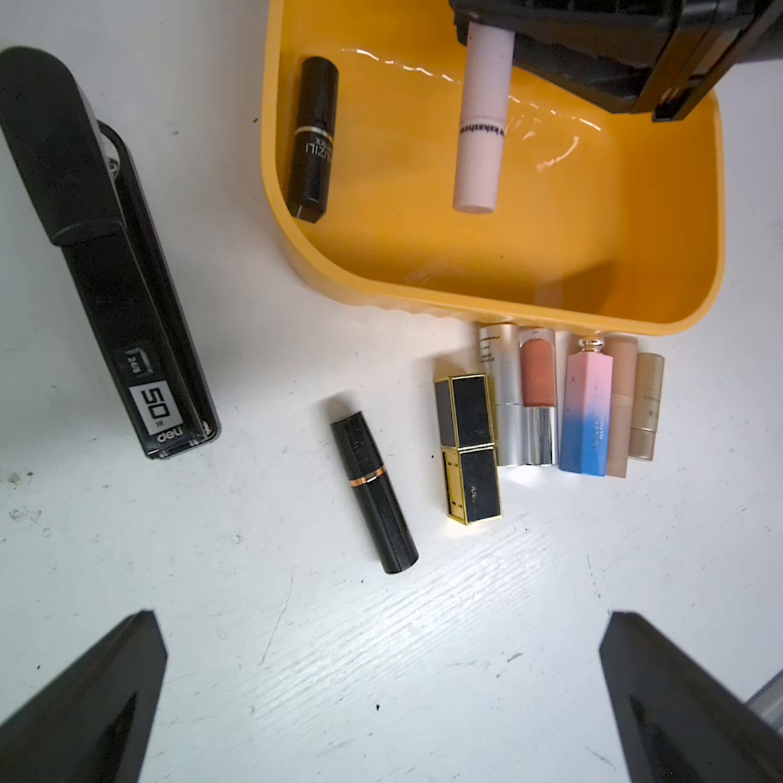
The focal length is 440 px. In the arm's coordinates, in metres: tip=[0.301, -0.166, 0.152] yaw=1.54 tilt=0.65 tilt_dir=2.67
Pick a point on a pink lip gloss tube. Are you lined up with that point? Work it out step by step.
Pink lip gloss tube: at (586, 399)
Spot straight below the gripper: (313, 522)
Offset right in the image ≈ 0.158 m
Offset up in the image ≈ 0.061 m
Image right, in the arm's axes = (cos(yaw), sin(yaw)) = (cos(1.54), sin(1.54)) = (0.031, 1.000)
Image up, in the arm's axes = (-sin(yaw), cos(yaw)) = (-1.000, 0.031)
Move = offset right × image right + offset up × image up = 0.158 × (0.031, 1.000) + 0.061 × (-1.000, 0.031) = (-0.056, 0.160) m
Goal = tip + move = (0.301, -0.166) + (-0.056, 0.160) = (0.245, -0.006) m
Distance to move = √((-0.056)² + 0.160²) = 0.170 m
Lined up (within 0.02 m)? 0.170 ≥ 0.02, so no
